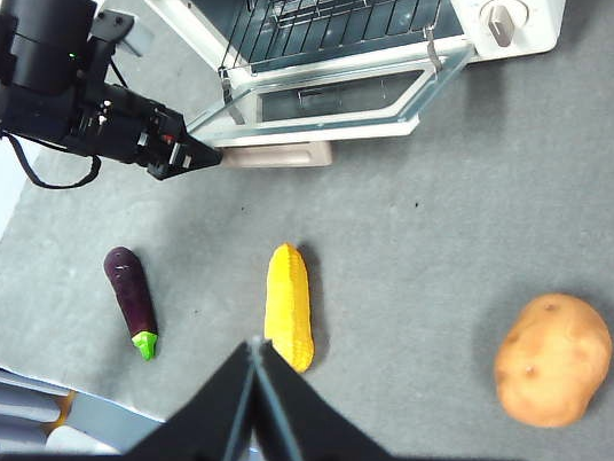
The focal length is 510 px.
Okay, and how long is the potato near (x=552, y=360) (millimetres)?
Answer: About 91 mm
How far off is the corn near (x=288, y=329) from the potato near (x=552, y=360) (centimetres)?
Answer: About 21.7 cm
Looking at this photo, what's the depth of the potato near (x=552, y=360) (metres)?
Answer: About 0.335 m
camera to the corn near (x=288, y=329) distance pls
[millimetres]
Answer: About 478 mm
